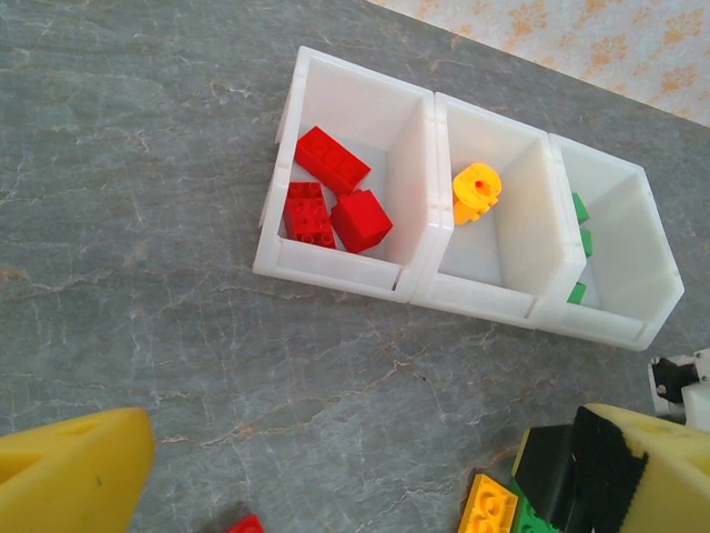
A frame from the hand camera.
**What move in the plane normal to the approach direction makes the tool tip face the green lego at (x=524, y=515) head-on?**
That's 12.0 cm right and 21.7 cm down.

**Give the lateral move that would center the gripper on the red lego at (x=322, y=154).**
3.0 cm left, more or less.

**Which side of the fingers is the orange lego at (x=477, y=185) on, and how far over?**
Around 11.5 cm right.

**By how much should the gripper move forward to bring its tips level with the red lego at (x=322, y=154)?**
Approx. 31.2 cm.

**How far away does the orange lego at (x=477, y=185) sit from the point where this was shot?**
Around 41.3 cm.

